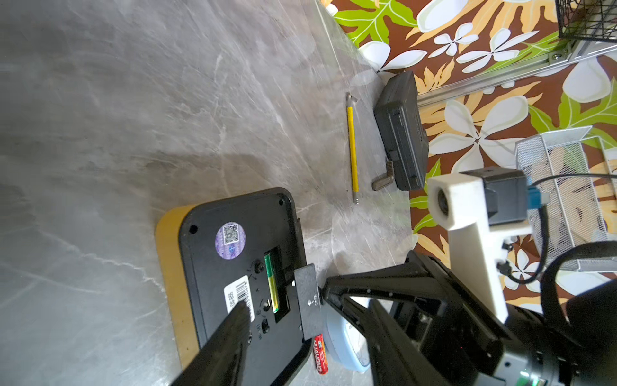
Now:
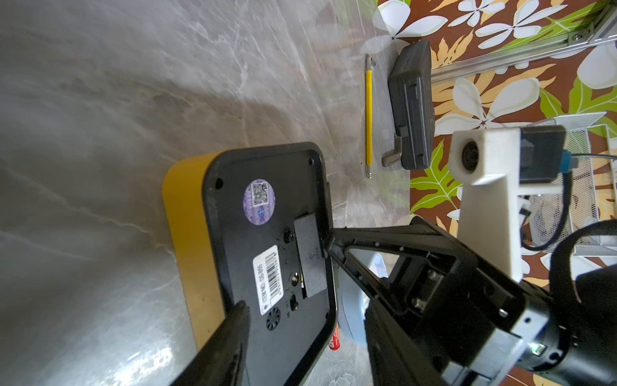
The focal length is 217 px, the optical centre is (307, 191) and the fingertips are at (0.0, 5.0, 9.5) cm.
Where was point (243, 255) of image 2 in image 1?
[214, 285]
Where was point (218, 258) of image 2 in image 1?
[190, 289]
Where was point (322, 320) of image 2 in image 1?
[298, 344]
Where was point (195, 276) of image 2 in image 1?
[177, 303]
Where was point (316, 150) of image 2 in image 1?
[285, 193]
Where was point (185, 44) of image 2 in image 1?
[172, 121]
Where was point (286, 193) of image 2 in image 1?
[256, 231]
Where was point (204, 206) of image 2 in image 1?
[180, 248]
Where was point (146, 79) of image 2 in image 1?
[140, 153]
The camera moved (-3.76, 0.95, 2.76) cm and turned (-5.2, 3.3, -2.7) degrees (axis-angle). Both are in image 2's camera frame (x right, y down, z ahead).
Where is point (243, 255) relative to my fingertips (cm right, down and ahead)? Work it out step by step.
Match in image 1: (214, 285)
Lens distortion: small
Corrected for the turn = (214, 285) rotated by (5.2, -3.3, 2.7) degrees = (198, 260)
Shift in x = 198 − 243 = -45 px
Pixels from centre = 198 − 307 = -109 px
Depth = (focal length × move right − pixels from centre × move ahead) ÷ shift = (217 × (-3.76) − (-109) × 2.76) ÷ (-45) = (-815.92 − (-300.84)) ÷ (-45) = -515.08 ÷ (-45) = 11.4 cm
Right of the camera ≈ -3.4 cm
Down from the camera ≈ 3.2 cm
Offset = (right, down, depth) − fingertips = (-3.4, 3.2, 11.4) − (0.0, 5.0, 9.5) = (-3.4, -1.8, 1.9) cm
Is that point where the fingertips would close? no
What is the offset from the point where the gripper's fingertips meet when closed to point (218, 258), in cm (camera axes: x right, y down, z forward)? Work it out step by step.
Match in image 1: (190, 289)
Lens distortion: small
Corrected for the turn = (190, 289) rotated by (5.2, -3.3, 2.7) degrees = (174, 263)
Shift in x = 174 − 218 = -44 px
Pixels from centre = 174 − 307 = -133 px
Depth = (focal length × move right − pixels from centre × move ahead) ÷ shift = (217 × (-3.76) − (-133) × 2.76) ÷ (-44) = (-815.92 − (-367.08)) ÷ (-44) = -448.84 ÷ (-44) = 10.2 cm
Right of the camera ≈ -4.2 cm
Down from the camera ≈ 3.0 cm
Offset = (right, down, depth) − fingertips = (-4.2, 3.0, 10.2) − (0.0, 5.0, 9.5) = (-4.2, -2.0, 0.7) cm
Is that point where the fingertips would close? no
